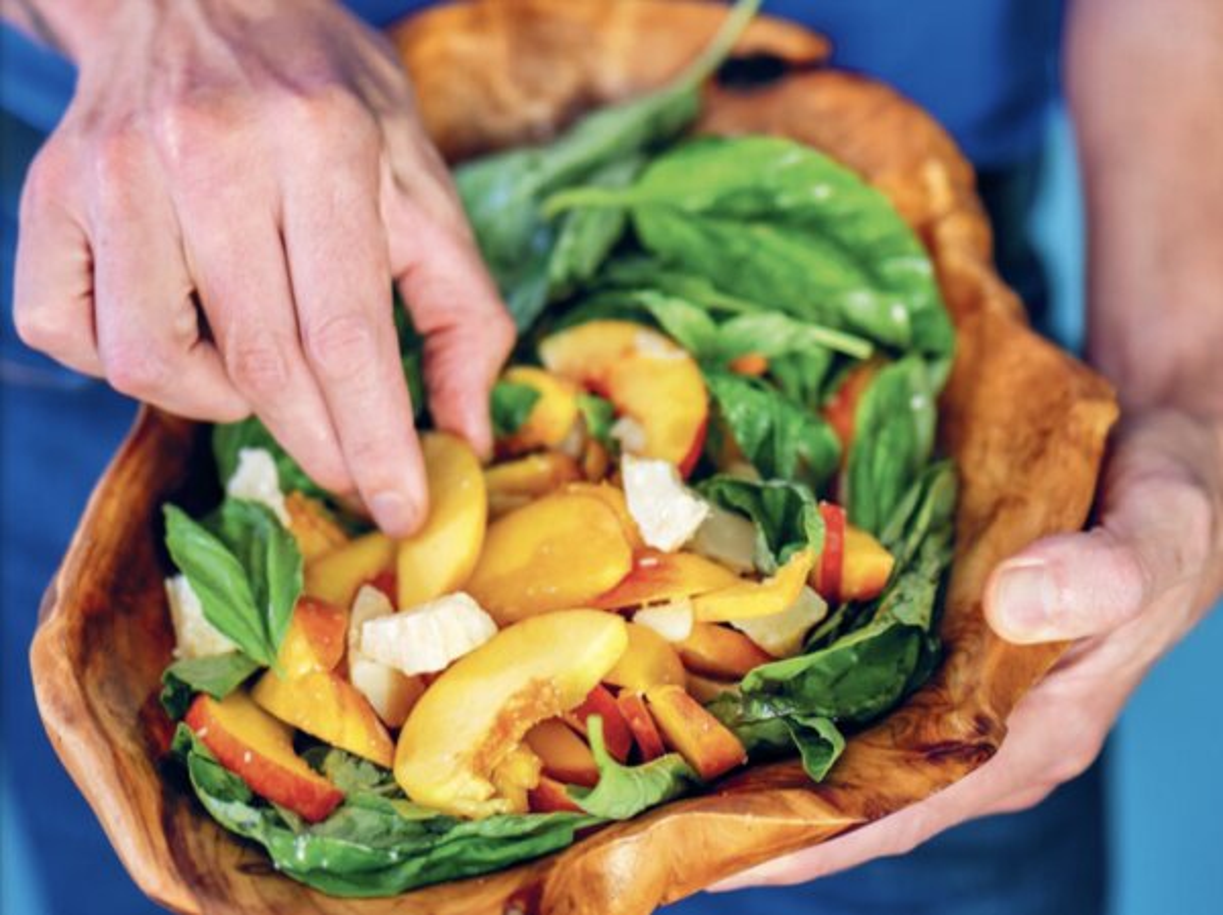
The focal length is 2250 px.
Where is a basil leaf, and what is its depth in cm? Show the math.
Location: (371, 836)
Endpoints: (204, 808), (567, 844)
Span in pixels = sqrt((567 - 204)^2 + (844 - 808)^2) = 365 px
Physical span: about 8.1 cm
Distance = focal length * physical span / span in pixels = 2250 * 8.1 / 365 = 49.9 cm
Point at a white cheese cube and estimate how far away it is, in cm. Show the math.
Location: (429, 634)
Endpoints: (361, 649), (492, 620)
Span in pixels = sqrt((492 - 361)^2 + (649 - 620)^2) = 134 px
Physical span: about 3.1 cm
Distance = focal length * physical span / span in pixels = 2250 * 3.1 / 134 = 52.1 cm
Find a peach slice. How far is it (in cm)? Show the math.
Location: (500, 706)
Endpoints: (408, 793), (602, 612)
Span in pixels = sqrt((602 - 408)^2 + (793 - 612)^2) = 265 px
Physical span: about 6.0 cm
Distance = focal length * physical span / span in pixels = 2250 * 6.0 / 265 = 50.9 cm
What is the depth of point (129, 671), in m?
0.532
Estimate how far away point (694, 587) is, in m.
0.531
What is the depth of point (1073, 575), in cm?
51.4
